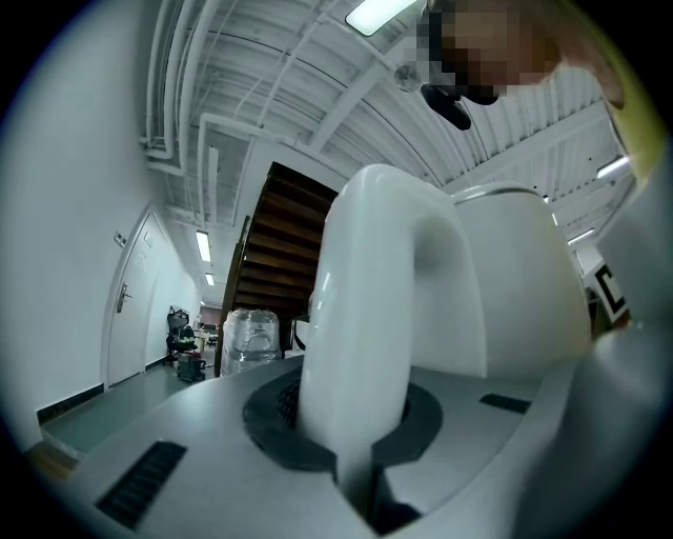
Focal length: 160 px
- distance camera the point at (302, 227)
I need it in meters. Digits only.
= 2.142
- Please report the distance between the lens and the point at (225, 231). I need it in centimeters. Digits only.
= 235.4
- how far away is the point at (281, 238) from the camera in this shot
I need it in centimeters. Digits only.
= 212.2
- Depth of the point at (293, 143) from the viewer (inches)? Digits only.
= 47.3
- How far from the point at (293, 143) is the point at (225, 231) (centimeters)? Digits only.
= 195.2
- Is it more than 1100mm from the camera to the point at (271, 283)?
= yes
